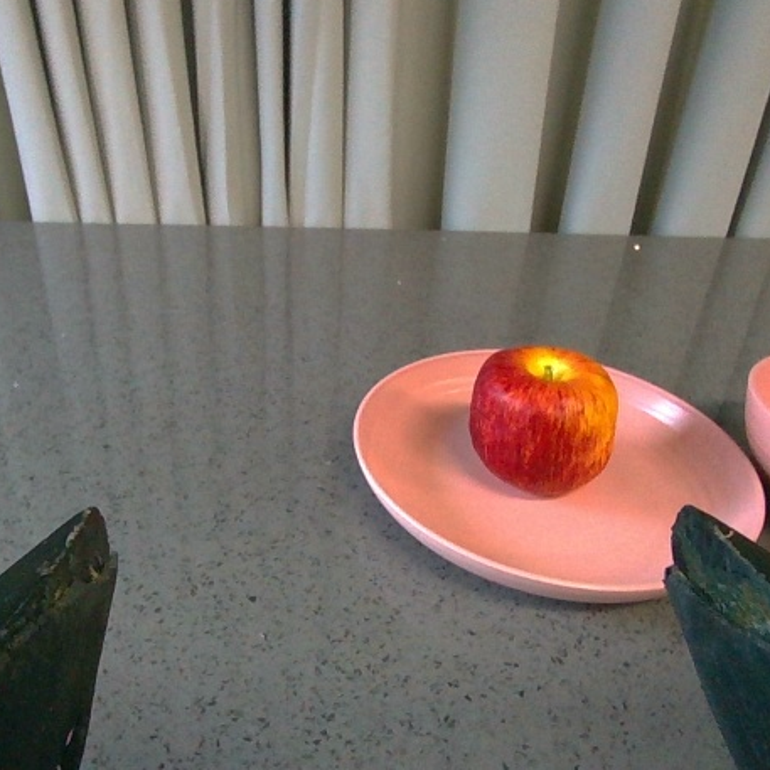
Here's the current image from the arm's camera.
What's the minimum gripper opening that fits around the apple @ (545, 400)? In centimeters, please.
6.6
